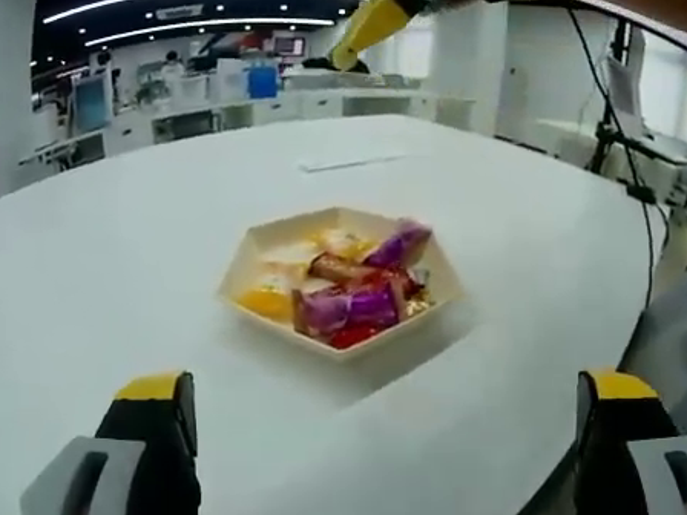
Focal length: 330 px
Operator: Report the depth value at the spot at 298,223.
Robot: Its depth is about 36.5cm.
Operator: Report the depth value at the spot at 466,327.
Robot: Its depth is about 26.2cm.
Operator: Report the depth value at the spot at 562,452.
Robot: Its depth is about 14.9cm.
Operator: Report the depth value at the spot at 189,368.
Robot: Its depth is about 22.0cm.
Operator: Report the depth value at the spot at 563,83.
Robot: Its depth is about 340.4cm.
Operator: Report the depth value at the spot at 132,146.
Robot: Its depth is about 182.9cm.
